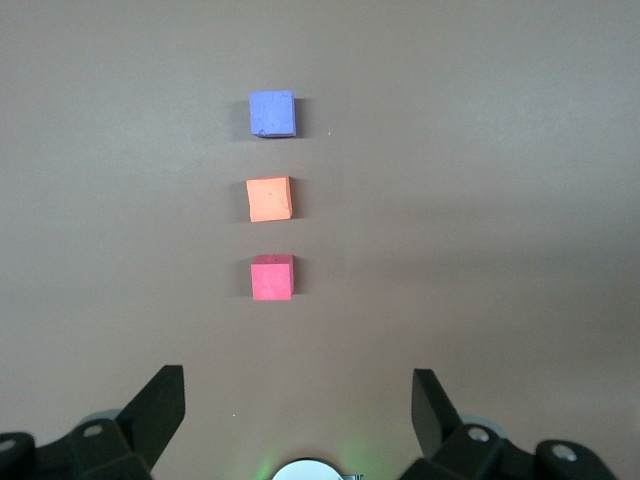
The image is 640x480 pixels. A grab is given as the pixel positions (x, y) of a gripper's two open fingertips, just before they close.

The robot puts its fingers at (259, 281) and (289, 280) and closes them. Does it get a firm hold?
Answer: No

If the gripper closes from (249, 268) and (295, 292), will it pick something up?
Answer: Yes

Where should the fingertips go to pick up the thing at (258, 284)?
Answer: [[249, 276], [298, 276]]

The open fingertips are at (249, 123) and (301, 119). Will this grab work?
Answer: Yes

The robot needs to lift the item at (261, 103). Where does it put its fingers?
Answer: [[247, 116], [302, 114]]

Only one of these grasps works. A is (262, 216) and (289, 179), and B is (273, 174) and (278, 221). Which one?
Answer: B

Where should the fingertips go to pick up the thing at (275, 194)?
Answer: [[246, 200], [298, 195]]

